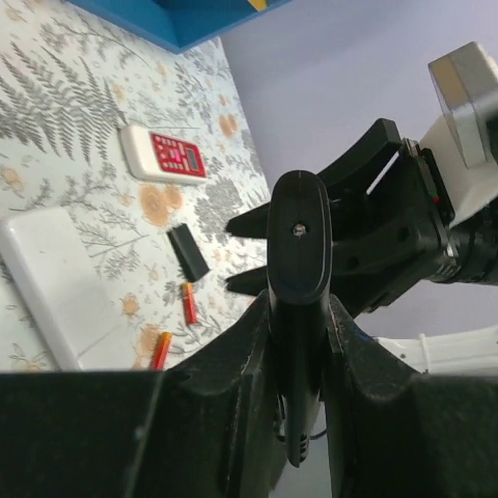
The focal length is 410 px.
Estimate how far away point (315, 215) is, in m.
0.091
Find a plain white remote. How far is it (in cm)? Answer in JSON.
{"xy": [38, 244], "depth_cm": 26.1}
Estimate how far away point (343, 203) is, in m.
0.248
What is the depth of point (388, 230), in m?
0.201
